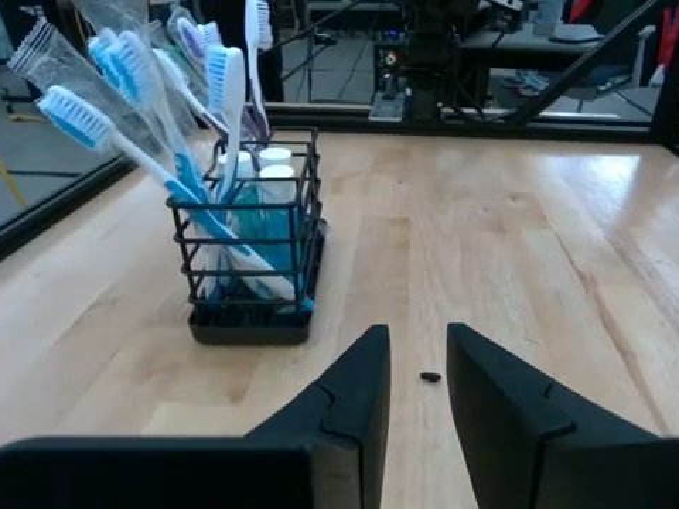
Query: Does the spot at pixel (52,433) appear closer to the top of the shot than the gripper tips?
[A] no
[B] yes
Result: [A]
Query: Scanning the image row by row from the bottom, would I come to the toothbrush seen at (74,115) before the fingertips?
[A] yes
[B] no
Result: [B]
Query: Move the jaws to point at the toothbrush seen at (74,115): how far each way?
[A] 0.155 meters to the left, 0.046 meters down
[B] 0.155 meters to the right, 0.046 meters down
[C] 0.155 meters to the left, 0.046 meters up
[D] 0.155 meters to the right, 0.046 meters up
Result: [C]
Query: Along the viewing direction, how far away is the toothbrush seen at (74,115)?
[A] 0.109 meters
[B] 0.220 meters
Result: [B]
